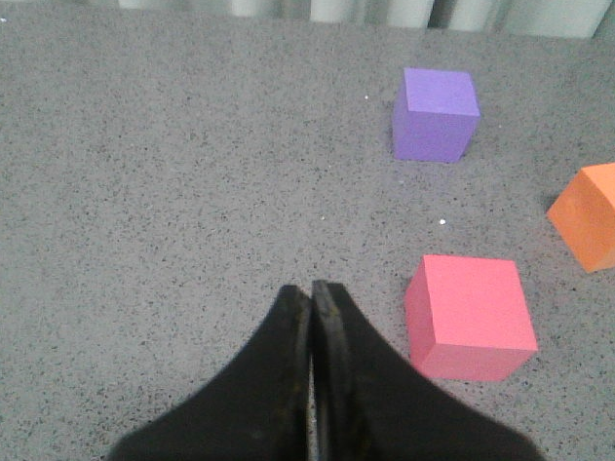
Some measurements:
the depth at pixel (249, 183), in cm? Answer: It's about 41.6 centimeters away.
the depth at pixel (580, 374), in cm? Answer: It's about 33.6 centimeters away.
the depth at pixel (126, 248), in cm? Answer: It's about 37.2 centimeters away.
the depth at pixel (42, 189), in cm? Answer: It's about 39.9 centimeters away.
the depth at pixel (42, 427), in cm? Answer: It's about 29.7 centimeters away.
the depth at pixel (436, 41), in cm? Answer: It's about 55.7 centimeters away.
